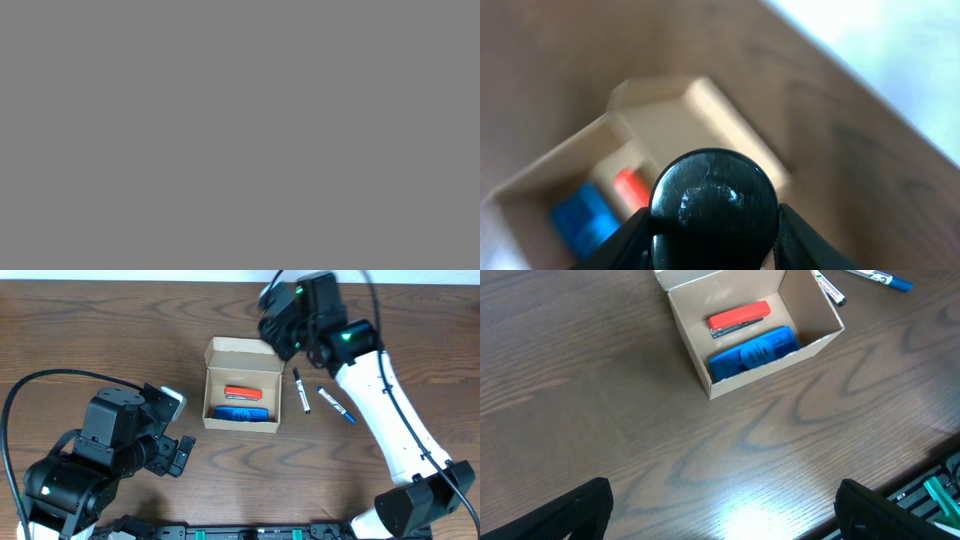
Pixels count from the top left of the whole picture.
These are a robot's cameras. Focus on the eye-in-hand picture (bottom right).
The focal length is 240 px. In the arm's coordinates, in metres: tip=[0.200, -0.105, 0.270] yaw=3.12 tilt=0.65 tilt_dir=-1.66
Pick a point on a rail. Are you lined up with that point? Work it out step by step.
Rail: pixel (904, 492)
Spot straight below the gripper: (710, 464)
Offset right in the picture ≈ 0.288 m
Offset up in the picture ≈ -0.040 m
Picture right, in the arm's axes = (cos(yaw), sin(yaw)) = (cos(3.12), sin(3.12)) = (-1.000, 0.022)
Picture up, in the arm's axes = (-sin(yaw), cos(yaw)) = (-0.022, -1.000)
Move = offset right × picture right + offset up × picture up = 0.288 × (-1.000, 0.022) + (-0.040) × (-0.022, -1.000) = (-0.287, 0.046) m
Target = tip + move = (0.200, -0.105) + (-0.287, 0.046) = (-0.087, -0.059) m
Length of the move = √((-0.287)² + 0.046²) = 0.291 m
Lined up (within 0.02 m)? 0.291 ≥ 0.02, so no
